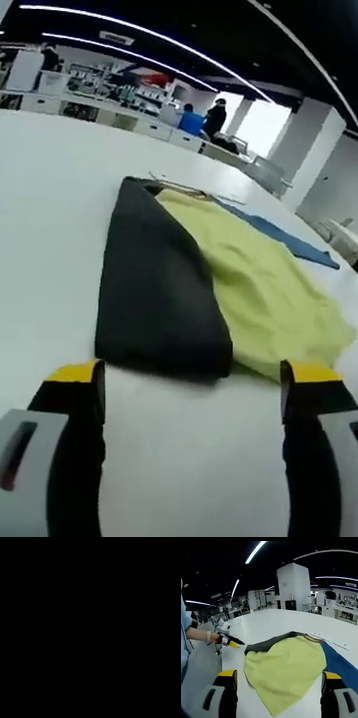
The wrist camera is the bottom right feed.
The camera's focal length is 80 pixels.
### What's the distance from my viewpoint to the black sleeve at pixel <267, 646>? Roughly is fine.
It's roughly 41 centimetres from the lens.

### What's the distance from my viewpoint to the white pillar at pixel <292, 587>? Roughly is fine.
It's roughly 263 centimetres from the lens.

### What's the distance from my viewpoint to the thin pale strip at pixel <333, 642>? Roughly is fine.
It's roughly 33 centimetres from the lens.

### What's the distance from my viewpoint to the spot at pixel <315, 617>? Roughly is fine.
It's roughly 79 centimetres from the lens.

### What's the distance from my viewpoint to the spot at pixel <220, 666>? Roughly is fine.
It's roughly 33 centimetres from the lens.

### What's the distance from my viewpoint to the spot at pixel <231, 616>? Roughly is fine.
It's roughly 507 centimetres from the lens.

